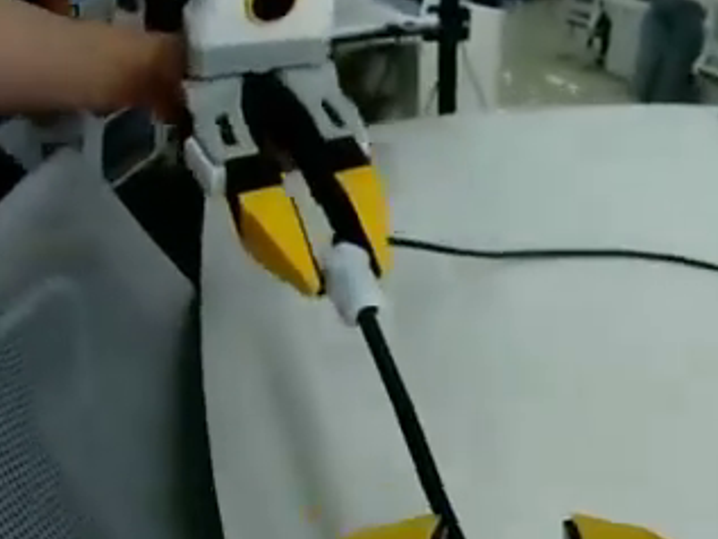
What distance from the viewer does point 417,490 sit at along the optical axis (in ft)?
0.781

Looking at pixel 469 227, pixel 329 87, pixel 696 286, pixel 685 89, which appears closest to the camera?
pixel 329 87

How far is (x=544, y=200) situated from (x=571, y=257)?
10.3 cm

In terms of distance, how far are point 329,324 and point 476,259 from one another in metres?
0.139

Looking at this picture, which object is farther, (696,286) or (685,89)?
(685,89)

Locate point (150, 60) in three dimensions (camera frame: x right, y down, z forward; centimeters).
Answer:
(-13.9, -12.9, 26.3)

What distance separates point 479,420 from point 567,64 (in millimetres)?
4663

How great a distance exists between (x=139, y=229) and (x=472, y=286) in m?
0.278

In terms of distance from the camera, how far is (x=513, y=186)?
50.1cm

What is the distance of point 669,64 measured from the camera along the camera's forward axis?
107.30 inches

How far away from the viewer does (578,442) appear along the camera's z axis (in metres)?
0.245

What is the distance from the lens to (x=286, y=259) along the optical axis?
182 mm

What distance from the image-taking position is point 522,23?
15.140 ft

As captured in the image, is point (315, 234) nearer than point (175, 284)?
No

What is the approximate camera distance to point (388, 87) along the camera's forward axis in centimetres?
225.4

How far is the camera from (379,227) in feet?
0.649

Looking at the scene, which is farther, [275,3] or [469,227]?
[469,227]

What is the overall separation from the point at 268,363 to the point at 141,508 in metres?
0.137

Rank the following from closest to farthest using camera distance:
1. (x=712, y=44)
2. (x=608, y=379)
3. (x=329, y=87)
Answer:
(x=329, y=87)
(x=608, y=379)
(x=712, y=44)

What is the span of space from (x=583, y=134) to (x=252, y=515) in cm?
63.4

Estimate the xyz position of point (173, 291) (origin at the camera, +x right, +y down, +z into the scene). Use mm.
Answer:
(-158, 16, 382)

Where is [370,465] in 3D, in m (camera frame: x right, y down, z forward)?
(0.002, 0.109, 0.255)

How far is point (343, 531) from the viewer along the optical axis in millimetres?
224
